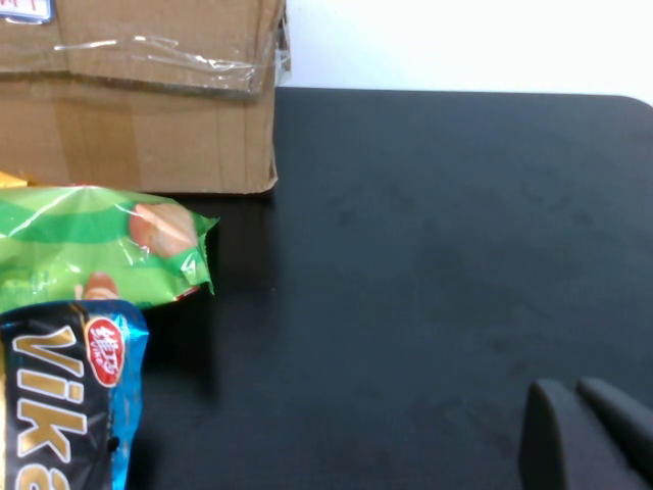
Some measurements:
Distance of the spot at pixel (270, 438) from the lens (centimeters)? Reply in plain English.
That's 31.2 centimetres.
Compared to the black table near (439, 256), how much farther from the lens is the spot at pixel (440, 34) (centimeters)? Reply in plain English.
Roughly 19.0 centimetres farther from the camera.
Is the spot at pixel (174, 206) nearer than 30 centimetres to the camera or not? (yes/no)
No
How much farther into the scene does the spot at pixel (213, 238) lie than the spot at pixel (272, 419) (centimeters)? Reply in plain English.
by 10.8 centimetres
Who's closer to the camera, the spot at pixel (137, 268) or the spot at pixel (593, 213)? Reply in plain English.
The spot at pixel (137, 268) is nearer the lens.
